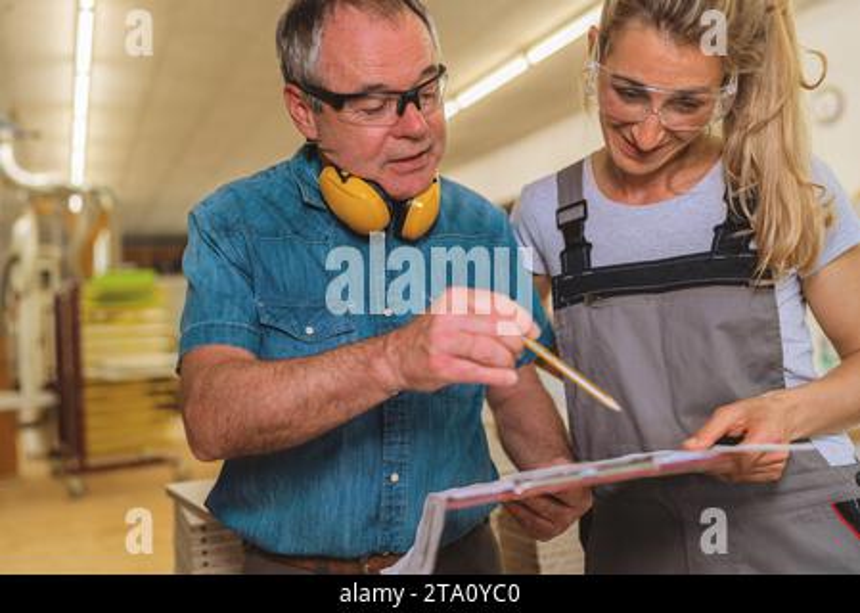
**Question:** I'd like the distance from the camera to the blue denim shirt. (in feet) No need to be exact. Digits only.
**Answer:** 4

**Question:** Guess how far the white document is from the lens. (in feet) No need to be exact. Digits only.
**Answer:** 4

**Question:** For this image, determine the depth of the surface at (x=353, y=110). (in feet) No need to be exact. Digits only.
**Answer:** 4

